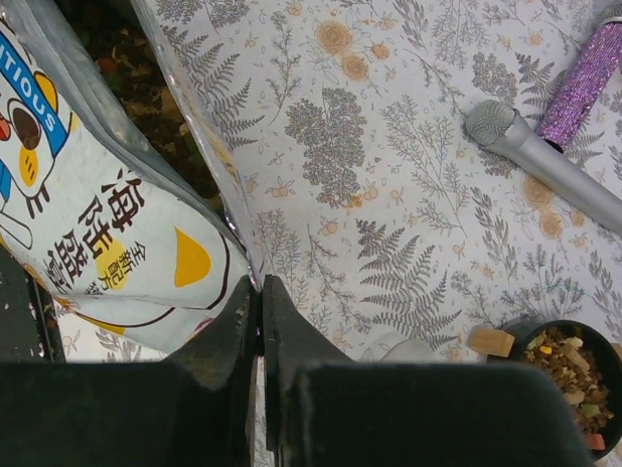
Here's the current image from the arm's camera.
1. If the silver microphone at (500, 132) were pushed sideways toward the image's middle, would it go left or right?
left
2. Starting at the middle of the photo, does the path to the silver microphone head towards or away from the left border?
away from
